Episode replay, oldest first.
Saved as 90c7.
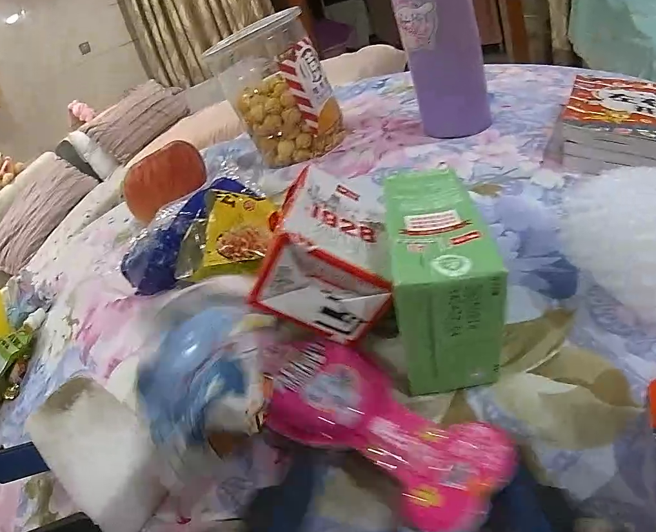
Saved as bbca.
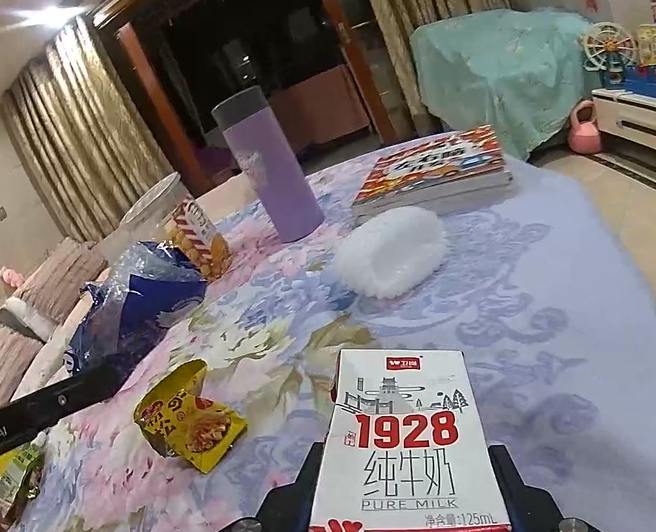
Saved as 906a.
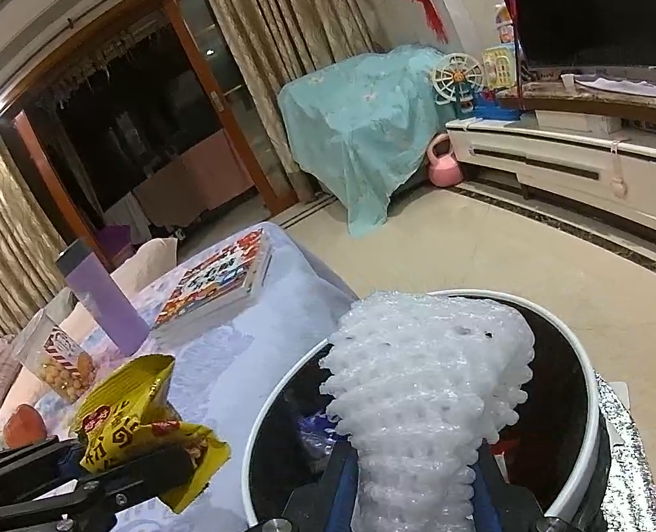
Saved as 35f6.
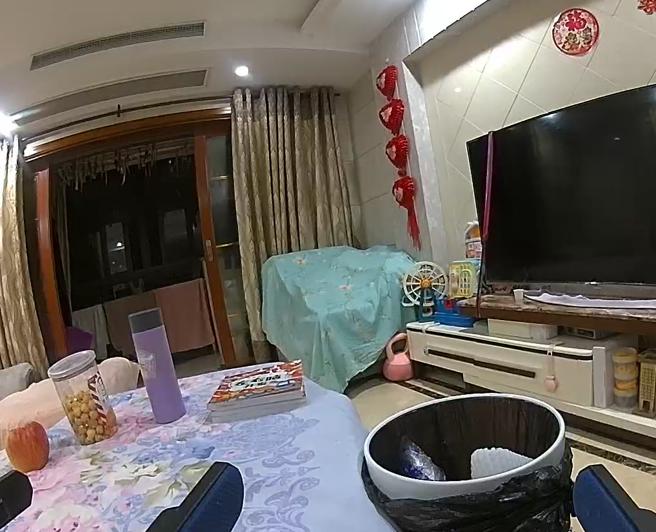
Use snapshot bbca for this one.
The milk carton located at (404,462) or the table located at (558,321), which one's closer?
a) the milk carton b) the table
a
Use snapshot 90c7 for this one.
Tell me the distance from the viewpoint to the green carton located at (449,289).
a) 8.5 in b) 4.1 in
b
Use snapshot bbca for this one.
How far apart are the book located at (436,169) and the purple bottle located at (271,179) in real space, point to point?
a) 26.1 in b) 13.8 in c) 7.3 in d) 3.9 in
c
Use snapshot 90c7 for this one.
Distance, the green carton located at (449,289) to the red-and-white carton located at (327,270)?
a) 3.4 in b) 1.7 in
b
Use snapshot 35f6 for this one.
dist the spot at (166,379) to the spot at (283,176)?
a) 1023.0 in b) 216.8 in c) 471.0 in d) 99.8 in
d
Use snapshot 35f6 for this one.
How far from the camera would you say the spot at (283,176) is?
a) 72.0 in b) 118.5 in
b
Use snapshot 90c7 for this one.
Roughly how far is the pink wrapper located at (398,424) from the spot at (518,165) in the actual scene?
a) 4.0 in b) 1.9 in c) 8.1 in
c
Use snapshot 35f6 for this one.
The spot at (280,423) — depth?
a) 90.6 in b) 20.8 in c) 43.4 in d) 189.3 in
b
